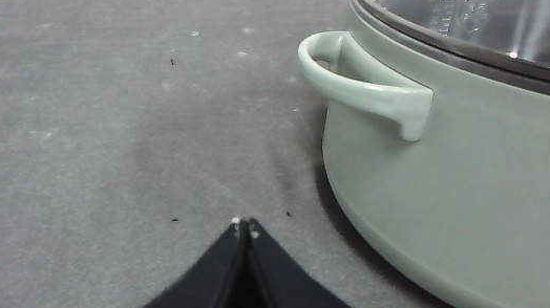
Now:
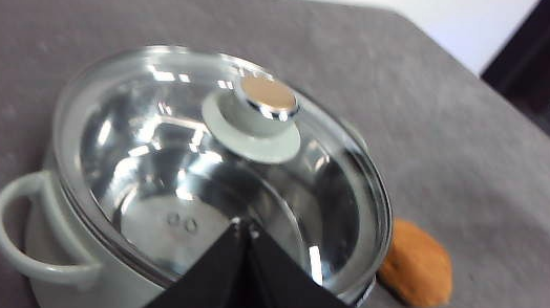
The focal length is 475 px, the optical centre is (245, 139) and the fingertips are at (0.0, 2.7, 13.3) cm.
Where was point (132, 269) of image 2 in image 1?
[488, 78]
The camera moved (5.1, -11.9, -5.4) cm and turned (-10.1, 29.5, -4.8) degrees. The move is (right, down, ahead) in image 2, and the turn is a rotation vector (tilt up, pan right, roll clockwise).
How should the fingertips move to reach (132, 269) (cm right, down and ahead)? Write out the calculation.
Match in image 1: (488, 78)
Lens distortion: small
With the camera's turn undone = (488, 78) rotated by (10.1, -29.5, 4.8) degrees = (235, 10)
Disparity in y = 10 - 269 = -259 px
Pixels from centre = 10 - 139 = -129 px
Depth = (focal length · move down - pixels from centre · move ahead) / disparity = (475 · (-11.9) - (-129) · (-5.4)) / (-259) = (-5652.5 - 696.6) / (-259) = -6349.1 / (-259) = 24.5 cm
Right of the camera = (x - centre x) · depth / focal length = (132 - 245) · 24.5 / 475 = -5.8 cm
Down from the camera = (y - centre y) · depth / focal length = (269 - 139) · 24.5 / 475 = 6.7 cm
From the fingertips = (right, down, depth) - fingertips = (-5.8, 6.7, 24.5) - (0.0, 2.7, 13.3) = (-5.8, 4.0, 11.2) cm
Between the fingers? no
